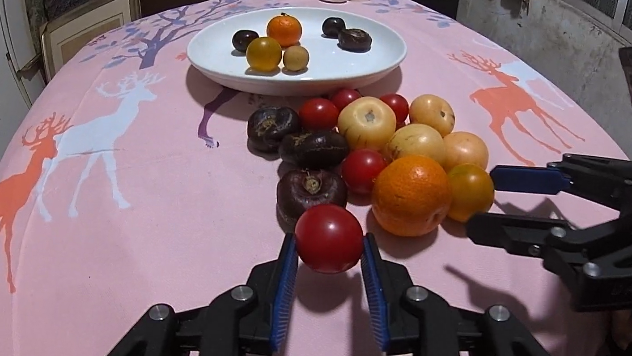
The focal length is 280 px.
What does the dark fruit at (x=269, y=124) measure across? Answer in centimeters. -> roughly 4.0 cm
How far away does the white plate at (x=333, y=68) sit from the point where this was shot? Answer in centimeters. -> roughly 29.1 cm
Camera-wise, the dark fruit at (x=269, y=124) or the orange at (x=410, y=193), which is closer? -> the orange
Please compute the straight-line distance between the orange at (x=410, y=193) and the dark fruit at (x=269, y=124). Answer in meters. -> roughly 0.114 m
